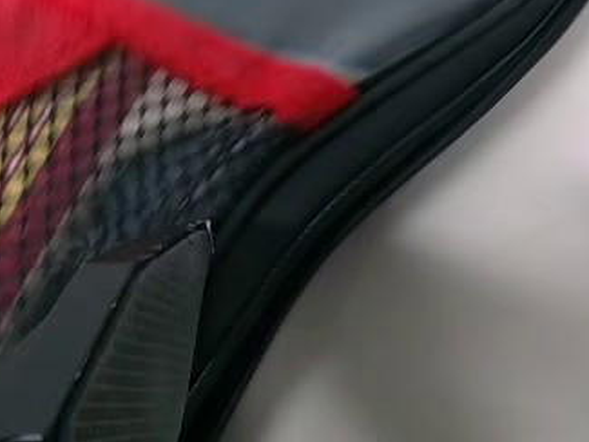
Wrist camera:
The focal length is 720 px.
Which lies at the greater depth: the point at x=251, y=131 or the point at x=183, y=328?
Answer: I'd go with the point at x=251, y=131.
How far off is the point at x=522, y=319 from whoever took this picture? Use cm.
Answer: The depth is 12.4 cm.
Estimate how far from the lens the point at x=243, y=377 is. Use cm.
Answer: That's 12.9 cm.
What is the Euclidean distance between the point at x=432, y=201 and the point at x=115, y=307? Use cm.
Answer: My estimate is 7.7 cm.
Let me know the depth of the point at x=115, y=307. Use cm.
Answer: The point at x=115, y=307 sits about 7.4 cm away.
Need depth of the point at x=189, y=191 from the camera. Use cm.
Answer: Roughly 11.7 cm from the viewpoint.
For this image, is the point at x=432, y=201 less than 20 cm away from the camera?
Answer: Yes.
